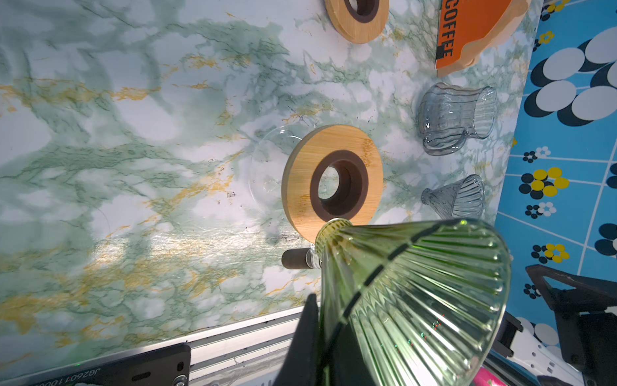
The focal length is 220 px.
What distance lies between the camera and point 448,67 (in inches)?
14.62

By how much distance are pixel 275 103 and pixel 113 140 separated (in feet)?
0.526

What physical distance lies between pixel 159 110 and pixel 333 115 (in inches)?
8.01

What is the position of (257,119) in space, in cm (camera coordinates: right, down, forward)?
(-5.9, -8.4, 26.4)

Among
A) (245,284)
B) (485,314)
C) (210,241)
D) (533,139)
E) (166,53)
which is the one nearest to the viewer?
(485,314)

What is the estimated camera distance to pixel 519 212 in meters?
0.623

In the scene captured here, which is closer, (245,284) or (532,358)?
(245,284)

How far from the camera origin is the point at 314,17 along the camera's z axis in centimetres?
26.7

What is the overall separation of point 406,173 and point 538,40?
643mm

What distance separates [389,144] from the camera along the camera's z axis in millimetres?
372

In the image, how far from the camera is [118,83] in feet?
0.669

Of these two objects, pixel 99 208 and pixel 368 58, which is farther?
pixel 368 58

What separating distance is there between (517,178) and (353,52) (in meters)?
0.669

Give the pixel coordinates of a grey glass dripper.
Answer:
[455,197]

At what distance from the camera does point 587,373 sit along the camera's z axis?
21.6 cm

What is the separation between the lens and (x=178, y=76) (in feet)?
0.725

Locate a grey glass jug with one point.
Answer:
(455, 121)

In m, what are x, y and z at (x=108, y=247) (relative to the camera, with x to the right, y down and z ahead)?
(-0.190, 0.047, 0.229)

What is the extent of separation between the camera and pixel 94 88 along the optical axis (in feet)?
0.650
